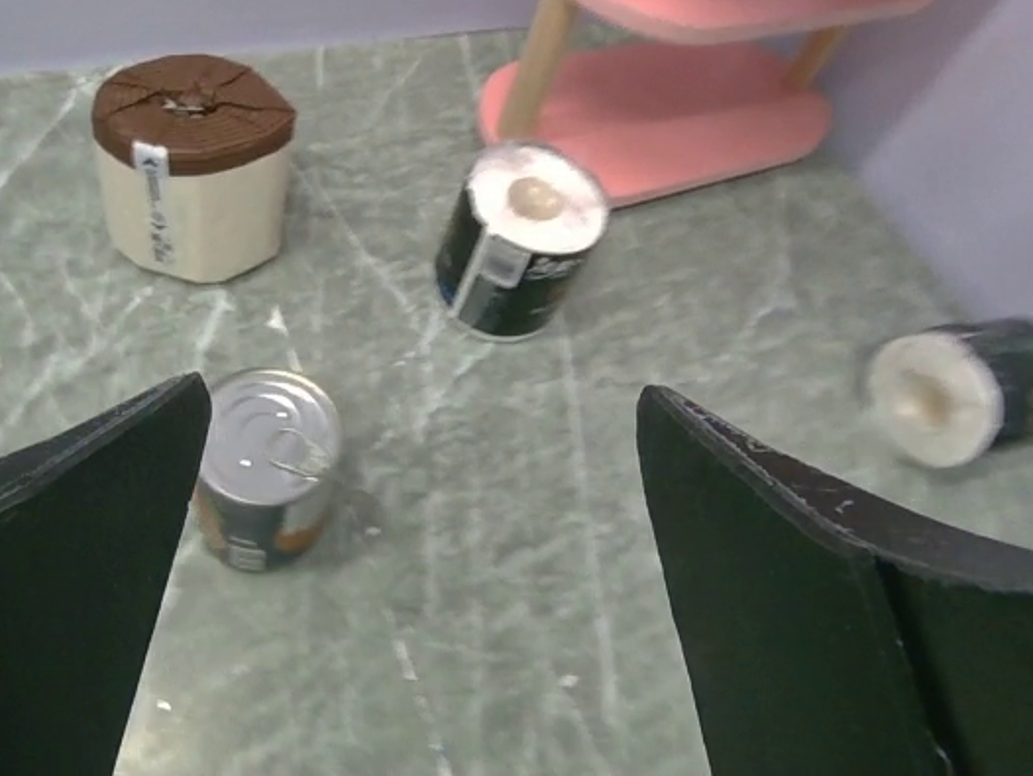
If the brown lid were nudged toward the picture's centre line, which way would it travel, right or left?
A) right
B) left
A

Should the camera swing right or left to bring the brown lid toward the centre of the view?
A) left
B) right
A

